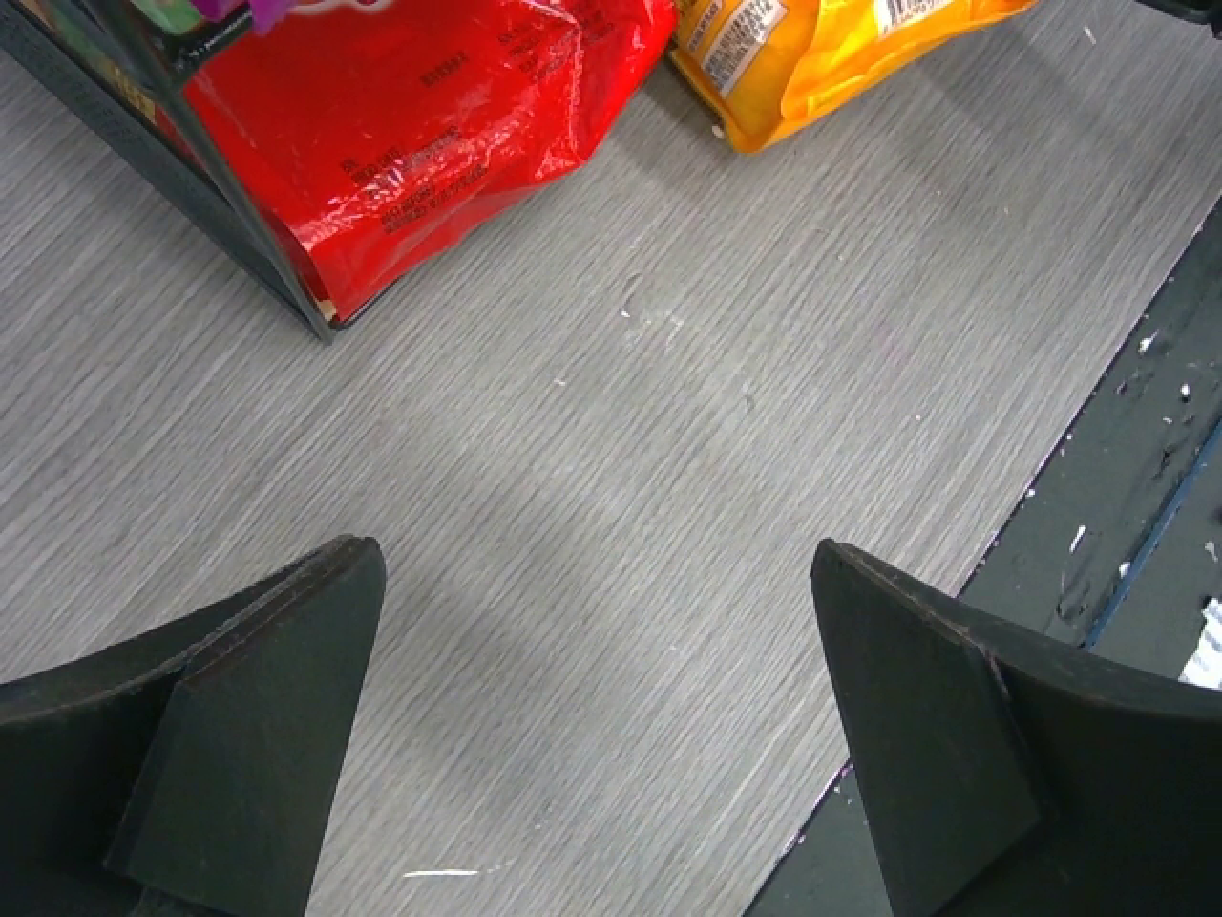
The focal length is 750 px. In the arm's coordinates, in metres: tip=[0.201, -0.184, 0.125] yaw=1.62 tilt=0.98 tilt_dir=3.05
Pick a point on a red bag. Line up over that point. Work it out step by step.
Red bag: pixel (411, 125)
Where the gripper would land: (530, 543)
Offset right in the picture ≈ -0.040 m
Offset up in the picture ≈ 0.105 m
Picture right, in the arm's axes = (cos(yaw), sin(yaw)) = (cos(1.62), sin(1.62)) = (-0.049, 0.999)
Picture up, in the arm's axes = (-sin(yaw), cos(yaw)) = (-0.999, -0.049)
Move = offset right × picture right + offset up × picture up = -0.040 × (-0.049, 0.999) + 0.105 × (-0.999, -0.049) = (-0.103, -0.045) m
Goal = tip + move = (0.201, -0.184) + (-0.103, -0.045) = (0.098, -0.229) m
Length of the move = √((-0.103)² + (-0.045)²) = 0.112 m
Lined up before the move (within 0.02 m)? 0.112 ≥ 0.02, so no
